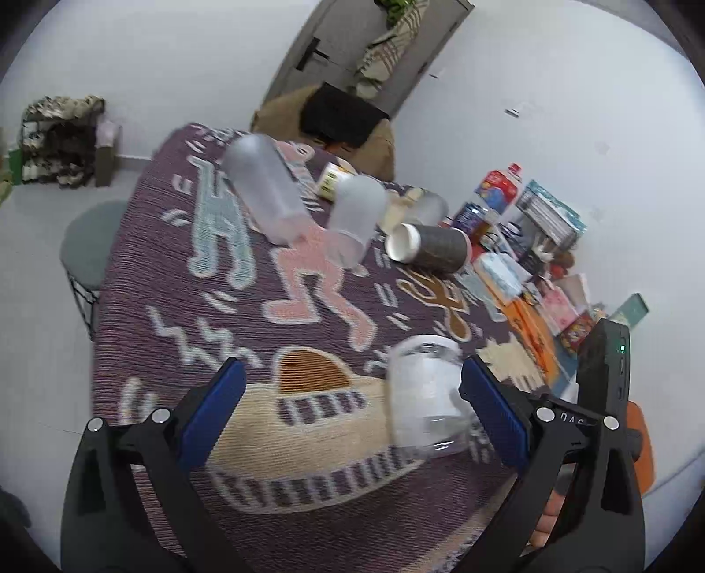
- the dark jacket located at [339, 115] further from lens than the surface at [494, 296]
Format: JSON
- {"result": true}
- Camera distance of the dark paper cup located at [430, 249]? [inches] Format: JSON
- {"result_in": 16.5}
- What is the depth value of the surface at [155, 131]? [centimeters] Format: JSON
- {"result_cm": 114.7}
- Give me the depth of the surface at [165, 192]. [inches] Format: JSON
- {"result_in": 9.8}
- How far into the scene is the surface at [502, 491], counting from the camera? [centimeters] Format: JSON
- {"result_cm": 21.7}
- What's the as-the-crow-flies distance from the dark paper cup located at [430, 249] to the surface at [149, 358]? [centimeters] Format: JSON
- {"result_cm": 39.7}
